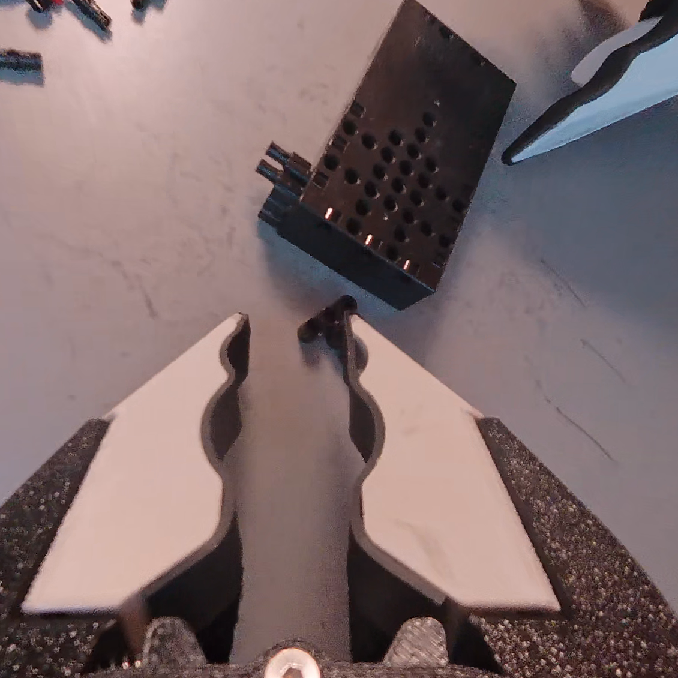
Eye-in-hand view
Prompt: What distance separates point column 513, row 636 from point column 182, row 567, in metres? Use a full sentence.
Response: The direct distance between point column 513, row 636 and point column 182, row 567 works out to 0.044 metres.

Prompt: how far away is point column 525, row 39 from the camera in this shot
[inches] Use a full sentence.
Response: Relative to the camera, point column 525, row 39 sits at a depth of 10.3 inches.

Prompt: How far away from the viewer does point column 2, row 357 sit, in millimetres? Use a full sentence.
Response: Along the camera's viewing axis, point column 2, row 357 is 132 millimetres out.

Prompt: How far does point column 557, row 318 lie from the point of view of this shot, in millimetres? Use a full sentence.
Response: In camera coordinates, point column 557, row 318 has a depth of 228 millimetres.

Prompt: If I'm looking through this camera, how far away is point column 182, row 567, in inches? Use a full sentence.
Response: The range from the camera to point column 182, row 567 is 2.5 inches.

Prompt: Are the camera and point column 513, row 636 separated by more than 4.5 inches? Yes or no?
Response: no

